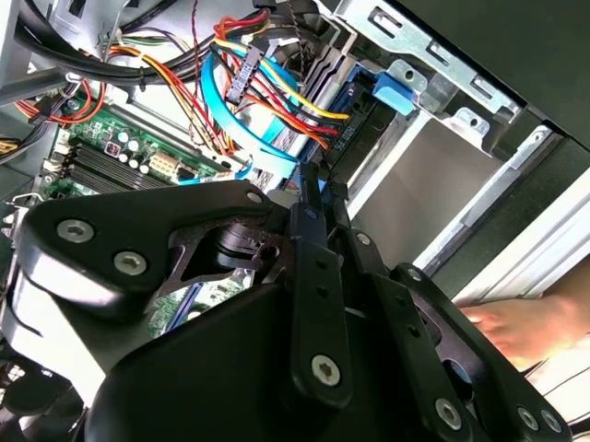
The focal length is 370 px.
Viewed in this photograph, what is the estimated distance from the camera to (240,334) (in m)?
0.072

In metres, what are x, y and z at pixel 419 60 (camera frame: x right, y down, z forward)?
(0.051, -0.064, 0.147)

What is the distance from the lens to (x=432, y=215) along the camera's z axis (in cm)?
21.7

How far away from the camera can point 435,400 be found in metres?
0.067

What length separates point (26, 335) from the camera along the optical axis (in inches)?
2.95

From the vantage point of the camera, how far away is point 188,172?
0.310 m

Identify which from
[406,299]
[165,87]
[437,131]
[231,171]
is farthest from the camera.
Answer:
[231,171]

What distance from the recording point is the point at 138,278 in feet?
0.220

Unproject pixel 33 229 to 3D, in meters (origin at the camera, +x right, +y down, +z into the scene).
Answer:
(-0.047, 0.002, 0.066)

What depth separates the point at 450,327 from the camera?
4.09 inches

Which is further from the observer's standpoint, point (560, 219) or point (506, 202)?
point (560, 219)

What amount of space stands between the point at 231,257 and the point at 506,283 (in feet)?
1.296

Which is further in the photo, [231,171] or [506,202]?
[231,171]

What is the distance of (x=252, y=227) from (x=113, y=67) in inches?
7.07

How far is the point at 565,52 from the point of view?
129mm

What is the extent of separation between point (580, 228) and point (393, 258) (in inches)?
10.31

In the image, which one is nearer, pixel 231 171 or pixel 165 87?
pixel 165 87

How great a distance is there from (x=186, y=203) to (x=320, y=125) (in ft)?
0.280

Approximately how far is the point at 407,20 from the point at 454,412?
0.121m

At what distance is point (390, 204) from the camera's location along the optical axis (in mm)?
278

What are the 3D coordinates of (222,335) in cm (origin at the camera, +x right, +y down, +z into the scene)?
(-1.4, 2.2, 7.0)

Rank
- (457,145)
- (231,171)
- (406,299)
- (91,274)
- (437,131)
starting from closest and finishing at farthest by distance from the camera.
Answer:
(91,274) < (406,299) < (457,145) < (437,131) < (231,171)

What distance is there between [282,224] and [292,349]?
5.7cm
